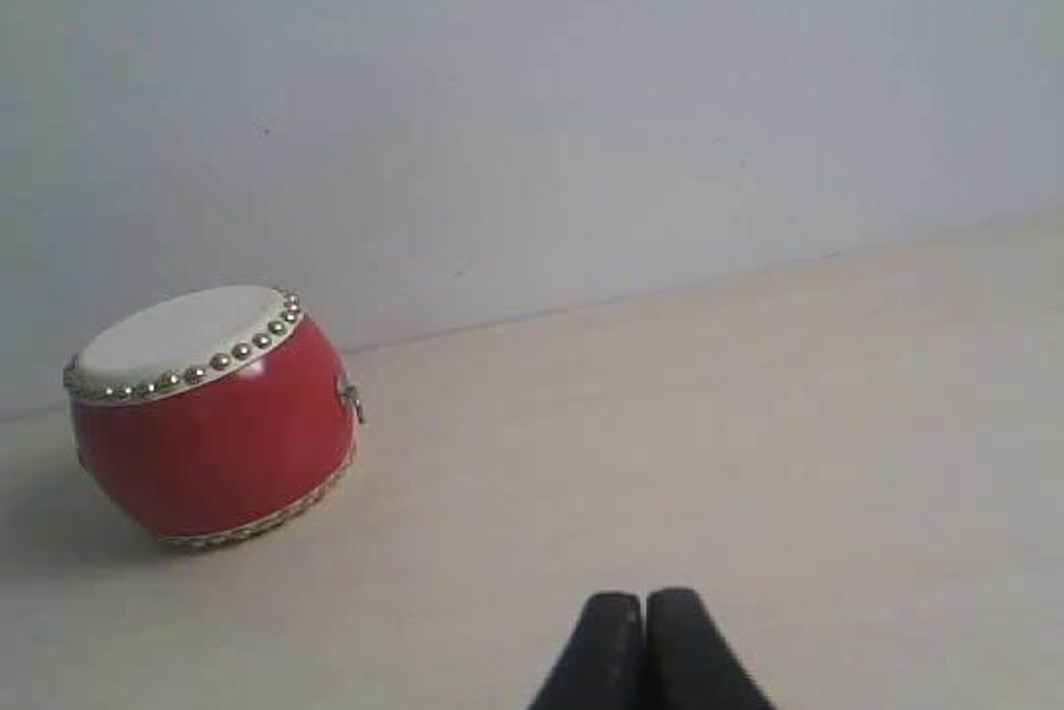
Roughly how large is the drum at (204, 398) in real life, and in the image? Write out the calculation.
True span ≈ 14.1 cm
Edges: (158, 305), (269, 527)
Span in the image = √((269 - 158)² + (527 - 305)²) = 248 px
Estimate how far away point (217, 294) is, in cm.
54.6
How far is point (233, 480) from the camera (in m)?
0.492
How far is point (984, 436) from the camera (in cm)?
47.2
